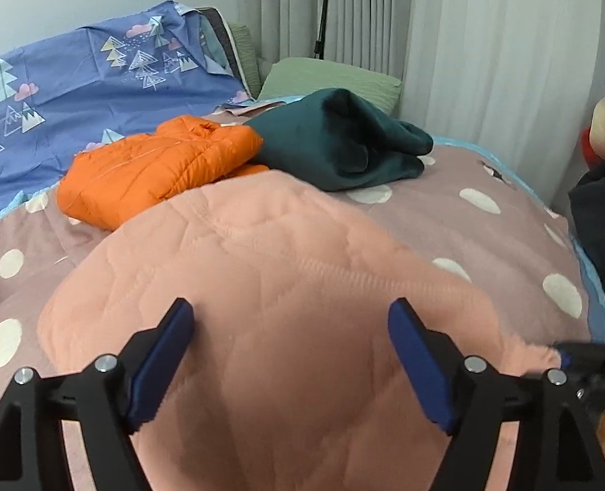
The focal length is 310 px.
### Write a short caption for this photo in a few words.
Robot grippers handling clothes on a bed

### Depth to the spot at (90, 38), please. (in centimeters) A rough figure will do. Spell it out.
sixty-eight centimetres

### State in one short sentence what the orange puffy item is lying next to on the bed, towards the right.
The orange puffy item is lying next to a folded dark green fabric item.

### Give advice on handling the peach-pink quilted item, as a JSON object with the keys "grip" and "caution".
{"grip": "pinch the fabric at two separated edges and lift evenly", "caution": "move slowly so the soft fabric does not slip or bunch up"}

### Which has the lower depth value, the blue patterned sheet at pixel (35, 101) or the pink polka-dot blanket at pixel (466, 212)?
the pink polka-dot blanket

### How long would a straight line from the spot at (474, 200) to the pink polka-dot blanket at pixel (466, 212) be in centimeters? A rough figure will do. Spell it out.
five centimetres

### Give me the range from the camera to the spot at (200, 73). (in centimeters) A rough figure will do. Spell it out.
ninety-seven centimetres

